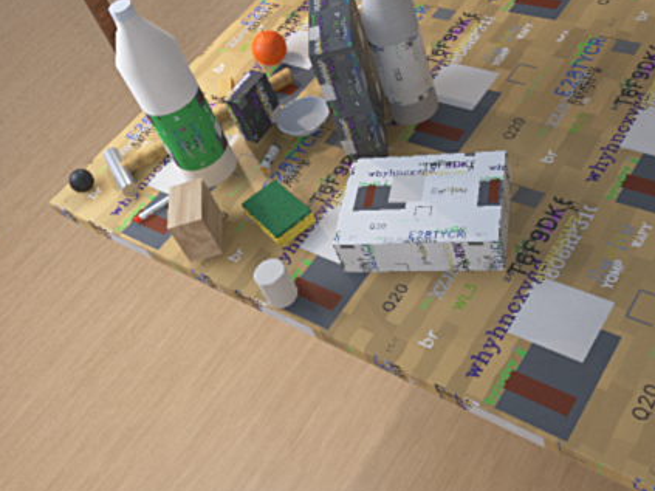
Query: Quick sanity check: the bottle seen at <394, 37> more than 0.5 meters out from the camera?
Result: yep
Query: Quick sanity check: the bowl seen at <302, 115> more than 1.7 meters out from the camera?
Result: nope
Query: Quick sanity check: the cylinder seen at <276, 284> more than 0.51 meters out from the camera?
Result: yep
